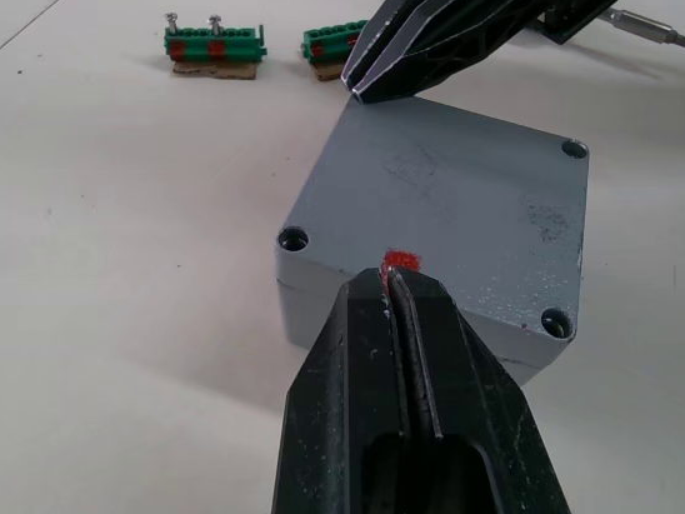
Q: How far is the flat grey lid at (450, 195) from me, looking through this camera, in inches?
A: ~5.3 inches.
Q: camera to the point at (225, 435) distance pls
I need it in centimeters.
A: ~15.2 centimeters.
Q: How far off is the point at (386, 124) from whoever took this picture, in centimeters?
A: ~14.8 centimeters.
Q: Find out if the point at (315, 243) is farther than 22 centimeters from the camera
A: No.
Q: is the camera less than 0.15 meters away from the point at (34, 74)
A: No.
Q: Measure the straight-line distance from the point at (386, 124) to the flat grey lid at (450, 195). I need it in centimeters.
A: ~3.1 centimeters.
